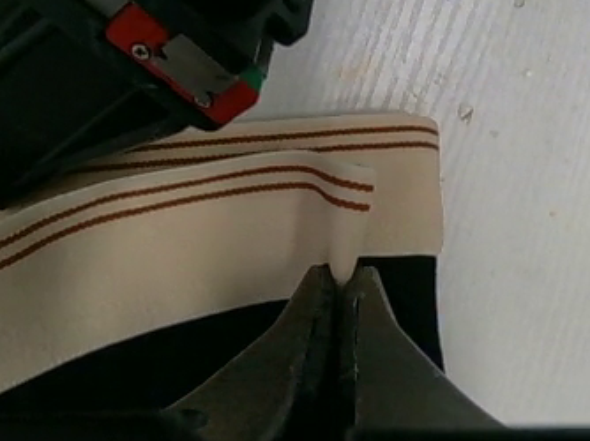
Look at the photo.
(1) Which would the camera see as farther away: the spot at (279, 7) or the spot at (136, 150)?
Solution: spot at (136, 150)
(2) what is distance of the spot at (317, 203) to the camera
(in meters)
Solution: 0.158
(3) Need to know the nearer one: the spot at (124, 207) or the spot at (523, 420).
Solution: spot at (124, 207)
